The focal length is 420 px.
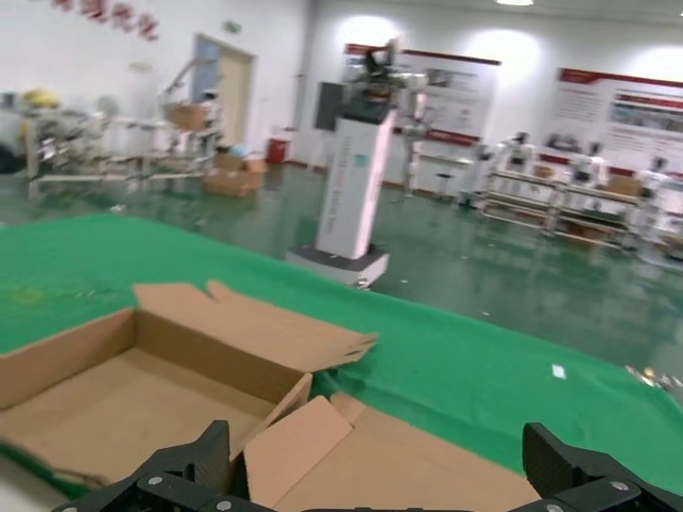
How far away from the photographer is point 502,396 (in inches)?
21.81

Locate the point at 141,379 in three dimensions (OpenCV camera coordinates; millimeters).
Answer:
(-225, 135, 463)

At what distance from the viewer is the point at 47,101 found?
4.075 meters

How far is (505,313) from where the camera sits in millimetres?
3003

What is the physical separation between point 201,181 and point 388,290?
3.583m

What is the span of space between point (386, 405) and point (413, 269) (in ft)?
10.177

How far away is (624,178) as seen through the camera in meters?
5.387

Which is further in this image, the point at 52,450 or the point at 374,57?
the point at 374,57

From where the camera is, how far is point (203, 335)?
0.488 metres

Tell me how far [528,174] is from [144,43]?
17.230 feet

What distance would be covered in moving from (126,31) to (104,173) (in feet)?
5.714

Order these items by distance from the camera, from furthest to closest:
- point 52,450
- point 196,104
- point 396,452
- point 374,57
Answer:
point 196,104 > point 374,57 > point 396,452 > point 52,450

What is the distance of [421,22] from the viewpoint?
246.60 inches

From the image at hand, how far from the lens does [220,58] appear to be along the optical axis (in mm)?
6021

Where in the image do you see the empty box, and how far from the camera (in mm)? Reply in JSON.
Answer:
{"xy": [129, 389], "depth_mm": 444}

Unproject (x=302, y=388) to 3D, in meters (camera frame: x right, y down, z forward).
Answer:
(-0.042, 0.132, 0.422)

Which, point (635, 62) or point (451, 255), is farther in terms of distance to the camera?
point (635, 62)

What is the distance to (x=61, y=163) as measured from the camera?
4237 millimetres
